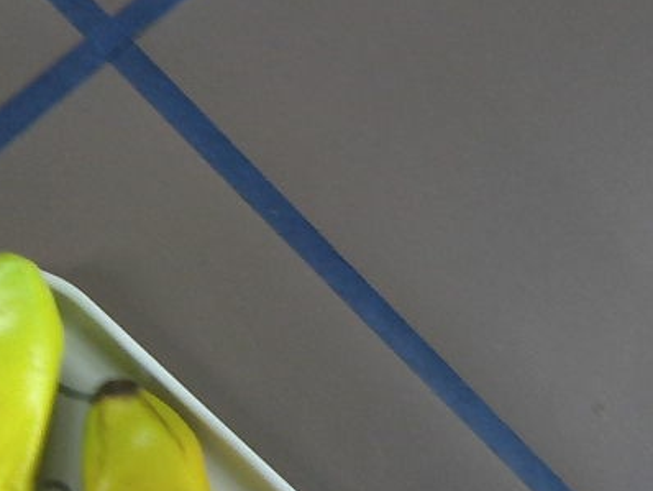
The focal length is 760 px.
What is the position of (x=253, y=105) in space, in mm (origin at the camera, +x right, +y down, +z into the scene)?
(-23, -43, 236)

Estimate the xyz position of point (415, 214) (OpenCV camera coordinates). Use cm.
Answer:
(2.9, -1.0, 24.6)

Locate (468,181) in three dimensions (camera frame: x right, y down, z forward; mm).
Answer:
(47, -21, 252)

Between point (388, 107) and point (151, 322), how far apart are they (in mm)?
100

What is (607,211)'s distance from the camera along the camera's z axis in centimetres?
26.3

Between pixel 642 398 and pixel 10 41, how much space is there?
0.231m

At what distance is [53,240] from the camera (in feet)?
0.718

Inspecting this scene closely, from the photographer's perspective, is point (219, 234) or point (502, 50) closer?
point (219, 234)

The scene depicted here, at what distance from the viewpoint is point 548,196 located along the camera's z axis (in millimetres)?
258

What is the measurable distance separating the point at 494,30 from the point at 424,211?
6.9cm

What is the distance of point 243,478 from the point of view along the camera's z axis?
222mm

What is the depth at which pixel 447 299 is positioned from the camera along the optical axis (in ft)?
0.807

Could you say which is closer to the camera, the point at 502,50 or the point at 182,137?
the point at 182,137

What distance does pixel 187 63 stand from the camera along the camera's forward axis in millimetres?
233

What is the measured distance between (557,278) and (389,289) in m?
0.059

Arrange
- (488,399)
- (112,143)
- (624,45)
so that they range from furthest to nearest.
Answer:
(624,45)
(488,399)
(112,143)

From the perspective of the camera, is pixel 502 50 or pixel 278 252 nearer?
pixel 278 252

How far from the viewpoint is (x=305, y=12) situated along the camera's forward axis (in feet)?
0.798

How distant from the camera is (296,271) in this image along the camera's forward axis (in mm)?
235

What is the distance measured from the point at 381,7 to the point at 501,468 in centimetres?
15.5

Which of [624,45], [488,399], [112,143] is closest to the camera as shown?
[112,143]

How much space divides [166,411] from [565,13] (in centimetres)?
18.9

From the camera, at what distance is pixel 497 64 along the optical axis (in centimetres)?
25.8
